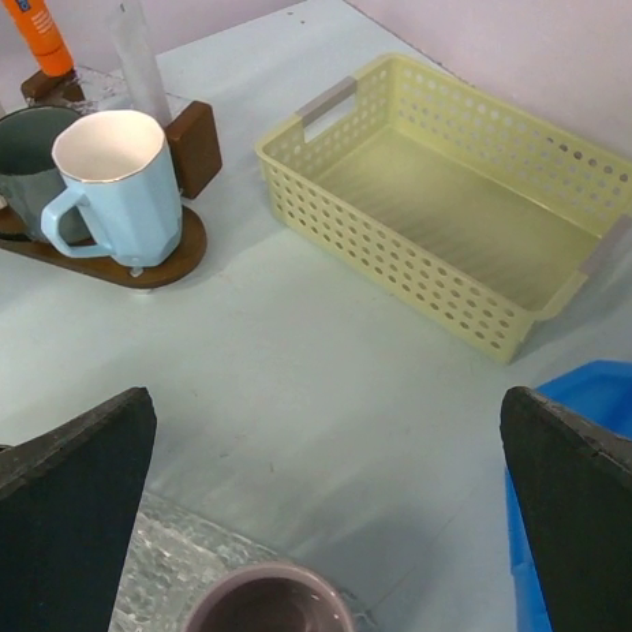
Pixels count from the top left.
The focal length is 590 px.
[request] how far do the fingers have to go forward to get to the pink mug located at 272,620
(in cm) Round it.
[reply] 1cm
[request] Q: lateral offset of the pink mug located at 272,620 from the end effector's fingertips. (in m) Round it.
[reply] Left by 0.03m
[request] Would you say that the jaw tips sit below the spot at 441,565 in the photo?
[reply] No
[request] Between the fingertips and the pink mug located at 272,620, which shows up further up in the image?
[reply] The fingertips
